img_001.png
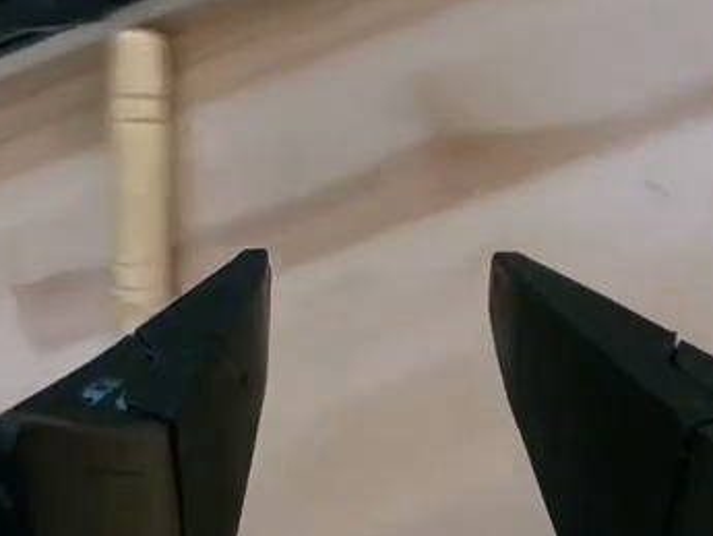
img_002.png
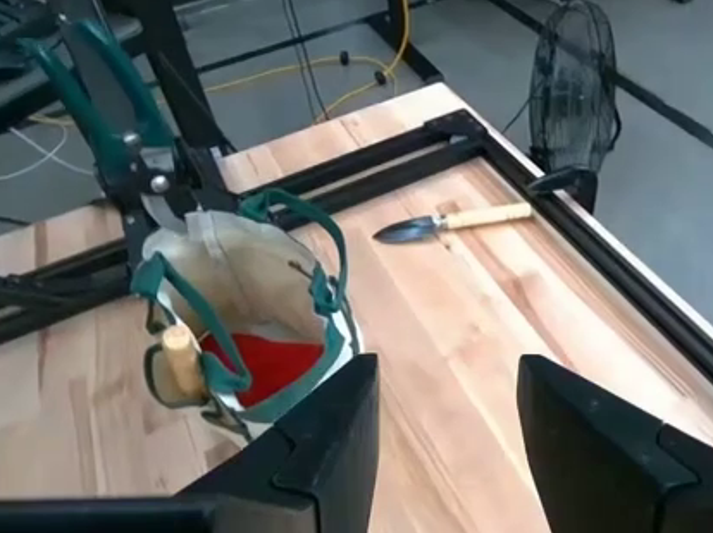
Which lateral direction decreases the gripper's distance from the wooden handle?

left

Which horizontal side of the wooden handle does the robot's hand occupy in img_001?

right

